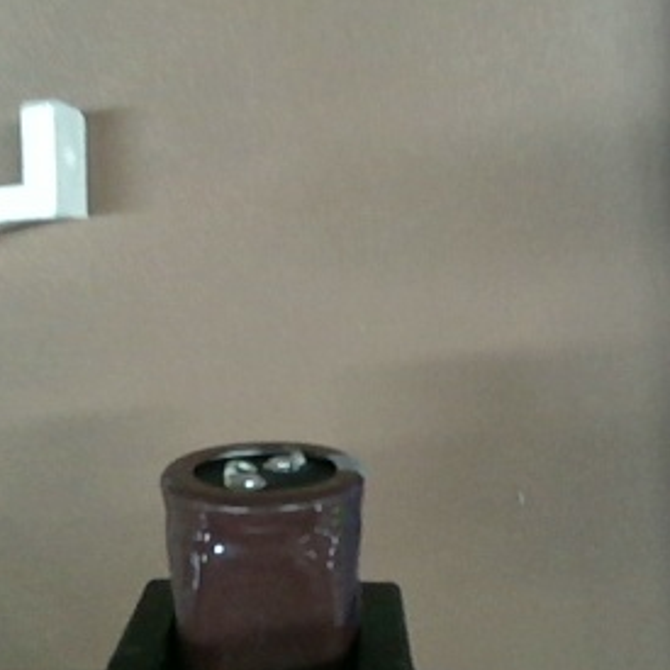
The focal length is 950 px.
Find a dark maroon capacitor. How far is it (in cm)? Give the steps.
Position in the image: (259, 515)
Opposite edges: (183, 665), (349, 665)
Size in the image = 349 - 183 = 166 px
True size: about 2.3 cm
Distance = focal length * true size / size in the image = 950 * 2.3 / 166 = 13.2 cm
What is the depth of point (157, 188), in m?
0.23
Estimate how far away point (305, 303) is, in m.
0.23
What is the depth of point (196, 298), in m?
0.23
